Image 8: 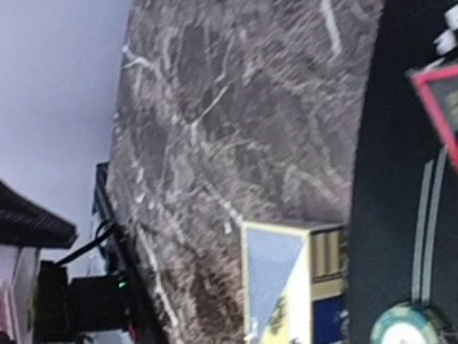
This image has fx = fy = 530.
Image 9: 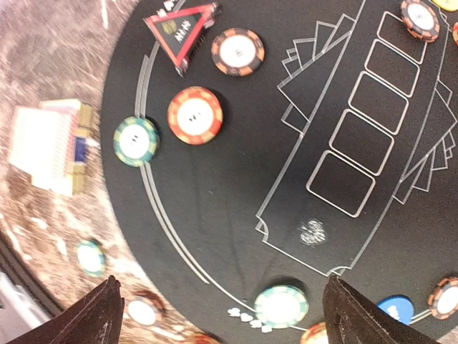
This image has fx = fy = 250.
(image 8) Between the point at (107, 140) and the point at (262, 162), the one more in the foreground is the point at (262, 162).
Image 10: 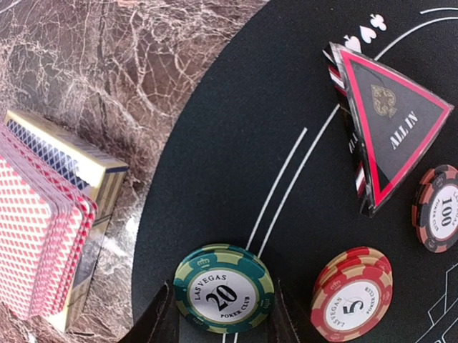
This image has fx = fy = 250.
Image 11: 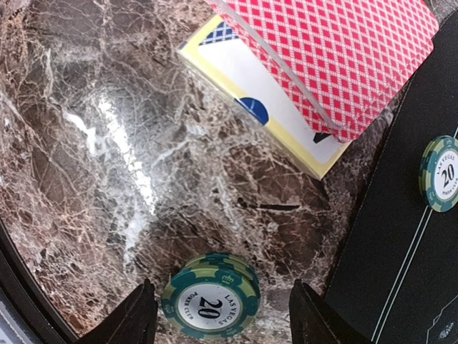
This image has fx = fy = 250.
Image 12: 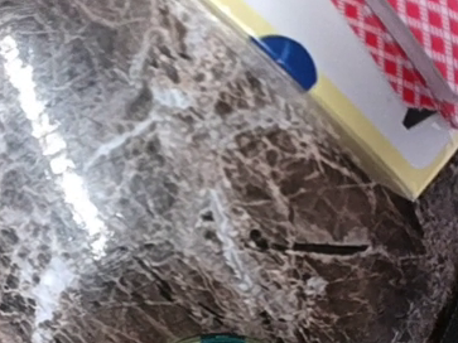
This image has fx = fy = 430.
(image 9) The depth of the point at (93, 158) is two hundred fourteen millimetres.
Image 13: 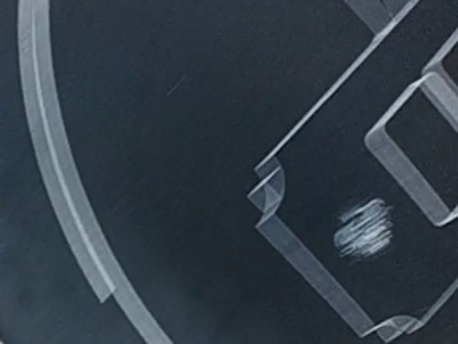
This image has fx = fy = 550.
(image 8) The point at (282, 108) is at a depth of two hundred ninety-four millimetres.
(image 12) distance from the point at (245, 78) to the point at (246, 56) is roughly nine millimetres
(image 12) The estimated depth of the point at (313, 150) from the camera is eighty-nine millimetres.
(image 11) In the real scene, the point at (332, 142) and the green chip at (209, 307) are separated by seventy-eight millimetres, point to point.
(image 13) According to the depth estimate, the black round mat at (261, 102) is one hundred ninety millimetres from the camera.
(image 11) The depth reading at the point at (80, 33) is eighty-eight millimetres.
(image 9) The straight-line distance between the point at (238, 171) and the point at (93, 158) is one hundred thirty-nine millimetres.
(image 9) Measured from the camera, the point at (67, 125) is one hundred eighty-six millimetres away.
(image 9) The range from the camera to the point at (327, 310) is ninety millimetres.
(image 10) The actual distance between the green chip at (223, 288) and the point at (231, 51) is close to ninety-one millimetres.
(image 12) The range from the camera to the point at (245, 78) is eighty-six millimetres.
